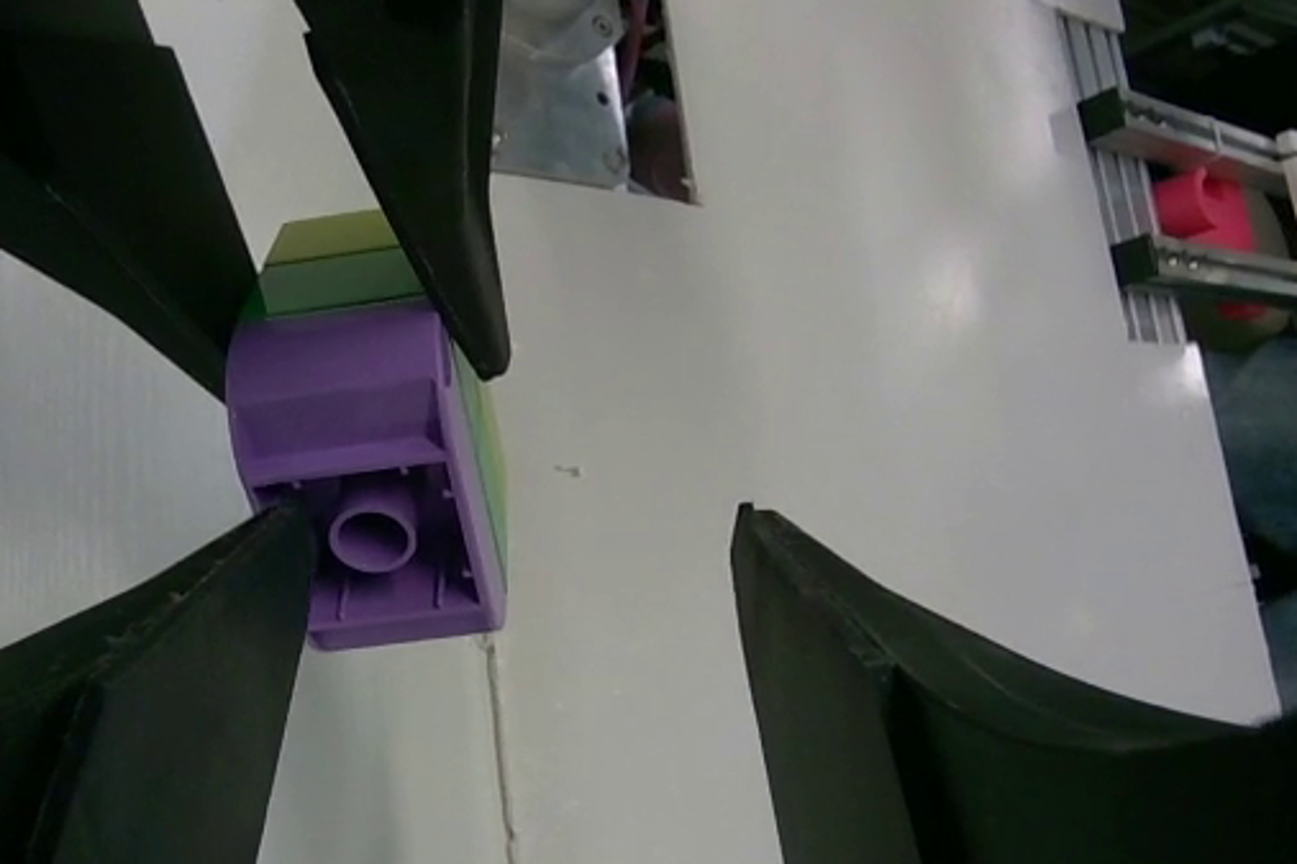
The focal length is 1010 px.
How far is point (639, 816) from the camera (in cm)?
37.8
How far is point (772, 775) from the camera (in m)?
0.125
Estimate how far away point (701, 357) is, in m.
0.444
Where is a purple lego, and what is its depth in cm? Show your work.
Pixel: (344, 401)
Edges: (255, 501), (473, 454)
Apparent size = √((473 - 255)² + (501 - 454)²) = 223 px
Physical size ≈ 3.3 cm
Depth = focal length · physical size / apparent size = 1010 · 3.3 / 223 = 14.9 cm
